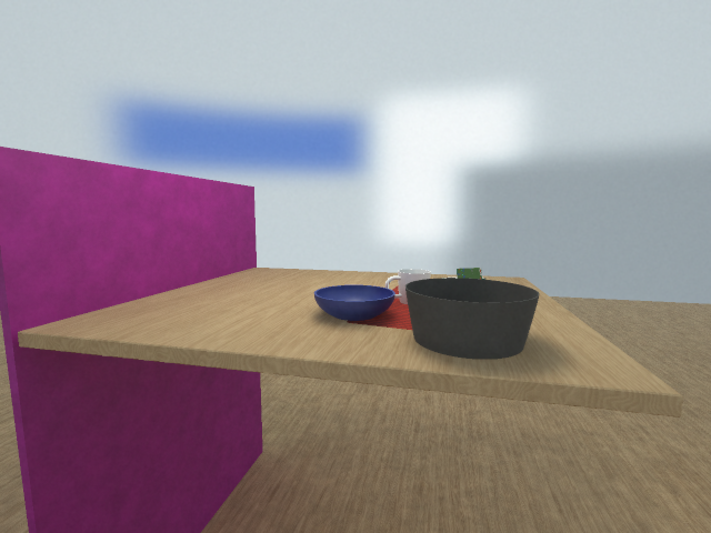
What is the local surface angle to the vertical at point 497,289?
9°
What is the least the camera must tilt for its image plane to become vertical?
8°
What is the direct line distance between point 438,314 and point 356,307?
20 centimetres
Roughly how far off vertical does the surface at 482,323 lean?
11°
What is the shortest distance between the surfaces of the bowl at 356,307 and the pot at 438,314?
7 centimetres
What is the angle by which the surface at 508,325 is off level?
79°
